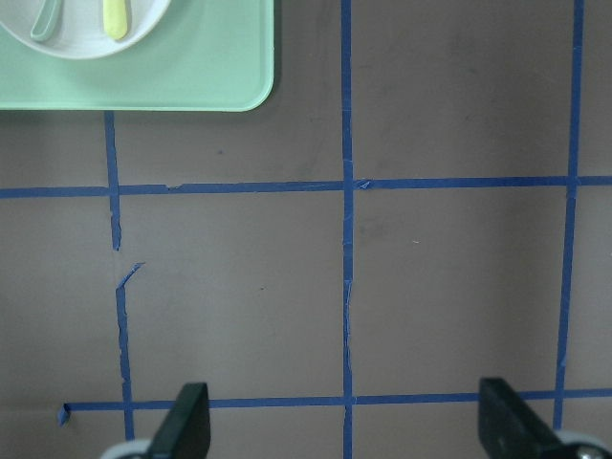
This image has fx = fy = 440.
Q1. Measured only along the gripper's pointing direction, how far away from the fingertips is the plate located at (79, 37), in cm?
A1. About 30.2 cm.

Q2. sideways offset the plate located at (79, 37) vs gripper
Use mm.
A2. 242 mm left, approximately.

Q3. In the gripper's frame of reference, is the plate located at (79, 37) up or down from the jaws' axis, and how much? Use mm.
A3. Move the gripper 220 mm up.

